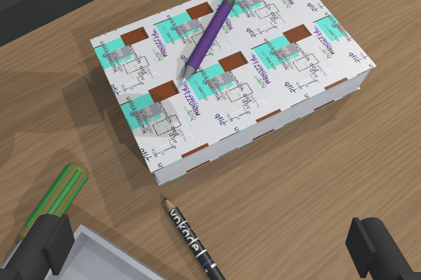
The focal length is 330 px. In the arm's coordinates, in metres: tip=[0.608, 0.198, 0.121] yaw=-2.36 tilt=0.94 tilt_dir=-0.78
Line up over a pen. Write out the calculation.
Pen: pixel (197, 248)
Spot straight below the gripper: (214, 255)
Offset right in the picture ≈ -0.011 m
Offset up in the picture ≈ 0.004 m
Picture right, in the arm's axes = (cos(yaw), sin(yaw)) = (cos(-2.36), sin(-2.36)) = (-0.710, -0.704)
Picture up, in the arm's axes = (-sin(yaw), cos(yaw)) = (0.704, -0.710)
Move = offset right × picture right + offset up × picture up = -0.011 × (-0.710, -0.704) + 0.004 × (0.704, -0.710) = (0.011, 0.005) m
New position = tip + move = (0.608, 0.198) + (0.011, 0.005) = (0.619, 0.203) m
Length of the move = √(0.011² + 0.005²) = 0.012 m
Lined up already (within 0.02 m)? 0.012 < 0.02, so yes
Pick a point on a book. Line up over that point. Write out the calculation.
Book: pixel (233, 80)
Spot straight below the gripper: (214, 255)
Offset right in the picture ≈ 0.015 m
Offset up in the picture ≈ 0.127 m
Picture right, in the arm's axes = (cos(yaw), sin(yaw)) = (cos(-2.36), sin(-2.36)) = (-0.710, -0.704)
Picture up, in the arm's axes = (-sin(yaw), cos(yaw)) = (0.704, -0.710)
Move = offset right × picture right + offset up × picture up = 0.015 × (-0.710, -0.704) + 0.127 × (0.704, -0.710) = (0.079, -0.101) m
New position = tip + move = (0.608, 0.198) + (0.079, -0.101) = (0.687, 0.097) m
Length of the move = √(0.079² + (-0.101)²) = 0.128 m
Lined up already (within 0.02 m)? 0.128 ≥ 0.02, so no
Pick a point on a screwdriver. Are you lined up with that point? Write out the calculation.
Screwdriver: pixel (56, 197)
Spot straight below the gripper: (214, 255)
Offset right in the picture ≈ -0.113 m
Offset up in the picture ≈ 0.038 m
Picture right, in the arm's axes = (cos(yaw), sin(yaw)) = (cos(-2.36), sin(-2.36)) = (-0.710, -0.704)
Picture up, in the arm's axes = (-sin(yaw), cos(yaw)) = (0.704, -0.710)
Move = offset right × picture right + offset up × picture up = -0.113 × (-0.710, -0.704) + 0.038 × (0.704, -0.710) = (0.107, 0.053) m
New position = tip + move = (0.608, 0.198) + (0.107, 0.053) = (0.715, 0.251) m
Length of the move = √(0.107² + 0.053²) = 0.119 m
Lined up (within 0.02 m)? 0.119 ≥ 0.02, so no
